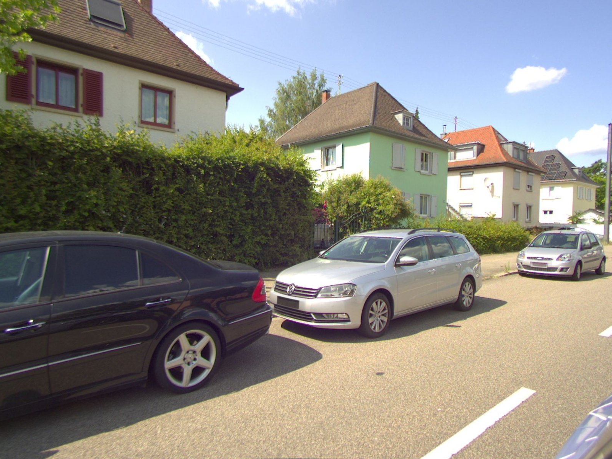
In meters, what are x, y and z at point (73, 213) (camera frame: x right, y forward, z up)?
(-4.75, 7.62, 0.31)

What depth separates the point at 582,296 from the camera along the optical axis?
8.60 metres

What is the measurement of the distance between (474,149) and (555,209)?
18898mm

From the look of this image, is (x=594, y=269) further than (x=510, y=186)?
No

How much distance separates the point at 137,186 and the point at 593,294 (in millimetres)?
10978

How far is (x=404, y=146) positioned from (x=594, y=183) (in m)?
40.4

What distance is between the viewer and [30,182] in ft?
23.7

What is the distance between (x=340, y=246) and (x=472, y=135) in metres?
38.9

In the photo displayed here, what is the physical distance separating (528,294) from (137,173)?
9487 millimetres

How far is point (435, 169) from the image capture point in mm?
27195

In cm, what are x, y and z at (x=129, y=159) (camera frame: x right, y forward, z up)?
(-399, 847, 152)

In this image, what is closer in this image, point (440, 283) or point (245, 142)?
point (440, 283)

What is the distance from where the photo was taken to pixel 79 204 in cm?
771

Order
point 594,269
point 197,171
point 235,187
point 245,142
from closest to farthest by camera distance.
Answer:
point 197,171, point 235,187, point 245,142, point 594,269

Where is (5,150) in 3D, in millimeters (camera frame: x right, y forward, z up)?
(-5906, 7308, 1485)

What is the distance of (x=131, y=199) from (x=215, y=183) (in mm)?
2202

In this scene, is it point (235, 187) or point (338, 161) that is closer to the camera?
point (235, 187)

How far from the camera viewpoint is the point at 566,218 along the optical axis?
4764 cm

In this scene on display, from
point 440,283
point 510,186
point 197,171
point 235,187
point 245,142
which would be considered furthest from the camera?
point 510,186

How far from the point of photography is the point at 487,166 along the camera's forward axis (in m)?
35.9

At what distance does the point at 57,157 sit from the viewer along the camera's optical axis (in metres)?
7.55

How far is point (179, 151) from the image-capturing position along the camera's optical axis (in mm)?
9312

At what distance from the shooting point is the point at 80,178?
7.89m
